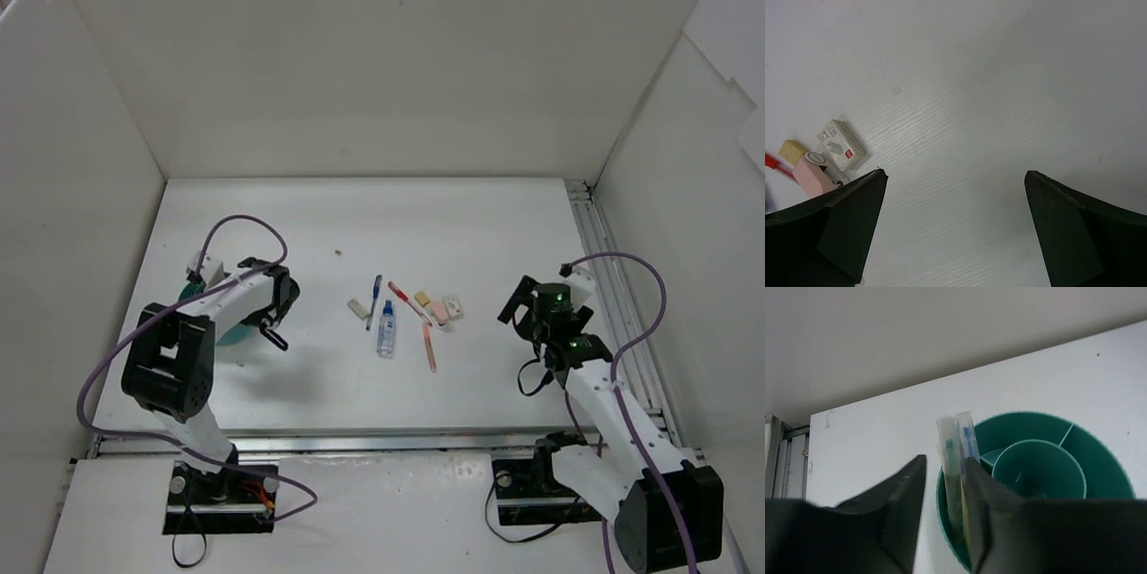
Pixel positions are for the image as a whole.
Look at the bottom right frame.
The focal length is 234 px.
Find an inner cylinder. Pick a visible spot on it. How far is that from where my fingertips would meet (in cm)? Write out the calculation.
Where the fingertips would meet: at (944, 460), depth ≈ 14.9 cm
Inner cylinder: at (1039, 466), depth ≈ 19.7 cm
Forward = object depth - fingertip depth = 19.7 - 14.9 = 4.8 cm
Right of the fingertips ≈ 7.9 cm
Down from the fingertips ≈ 1.0 cm
Total distance = sqrt(forward^2 + right^2 + down^2) = sqrt(4.8^2 + 7.9^2 + 1.0^2) = 9.3 cm
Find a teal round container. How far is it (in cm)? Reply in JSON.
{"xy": [1099, 460], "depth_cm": 19.7}
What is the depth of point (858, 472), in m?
0.307
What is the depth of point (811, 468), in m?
0.317
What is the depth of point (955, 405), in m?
0.347
